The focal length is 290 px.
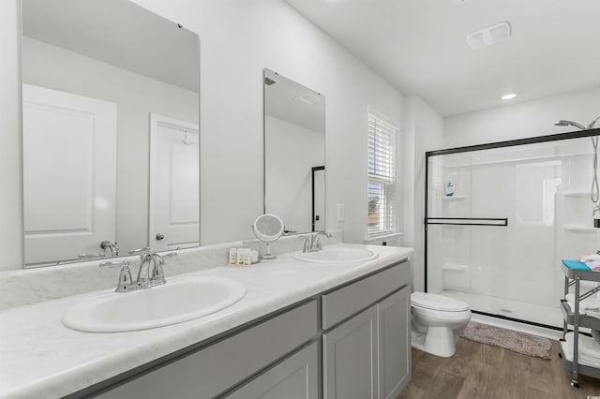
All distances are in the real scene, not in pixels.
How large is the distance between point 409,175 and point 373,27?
1.63 m

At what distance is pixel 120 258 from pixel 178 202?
322mm

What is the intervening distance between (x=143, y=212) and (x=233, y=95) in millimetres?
733

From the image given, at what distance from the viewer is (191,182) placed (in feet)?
4.32

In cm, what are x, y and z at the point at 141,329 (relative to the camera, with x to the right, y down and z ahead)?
(-36, 30, 65)

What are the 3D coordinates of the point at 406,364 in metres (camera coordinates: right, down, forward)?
(0.67, 1.04, 1.81)

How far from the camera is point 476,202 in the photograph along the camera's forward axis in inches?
134

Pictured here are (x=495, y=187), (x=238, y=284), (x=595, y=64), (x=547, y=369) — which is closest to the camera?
(x=238, y=284)

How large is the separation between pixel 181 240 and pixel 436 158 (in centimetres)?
311

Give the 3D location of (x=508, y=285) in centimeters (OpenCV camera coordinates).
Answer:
(228, 94, 314)

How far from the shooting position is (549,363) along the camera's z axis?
2184 mm

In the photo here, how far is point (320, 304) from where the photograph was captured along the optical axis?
1.11 metres

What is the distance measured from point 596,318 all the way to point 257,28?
2817 millimetres

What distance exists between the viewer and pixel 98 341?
1.98 feet

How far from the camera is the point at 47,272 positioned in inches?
34.5

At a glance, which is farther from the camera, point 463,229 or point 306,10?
point 463,229

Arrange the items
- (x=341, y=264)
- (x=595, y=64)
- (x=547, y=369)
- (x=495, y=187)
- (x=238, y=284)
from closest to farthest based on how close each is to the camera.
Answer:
(x=238, y=284), (x=341, y=264), (x=547, y=369), (x=595, y=64), (x=495, y=187)

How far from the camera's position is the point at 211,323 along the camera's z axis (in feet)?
2.31

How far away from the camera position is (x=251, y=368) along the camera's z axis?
2.69 feet

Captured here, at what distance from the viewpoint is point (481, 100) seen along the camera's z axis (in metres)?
3.47

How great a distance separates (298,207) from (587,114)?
3498 millimetres

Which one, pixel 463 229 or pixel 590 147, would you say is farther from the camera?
pixel 463 229

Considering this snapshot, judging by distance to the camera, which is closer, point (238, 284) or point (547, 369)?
point (238, 284)
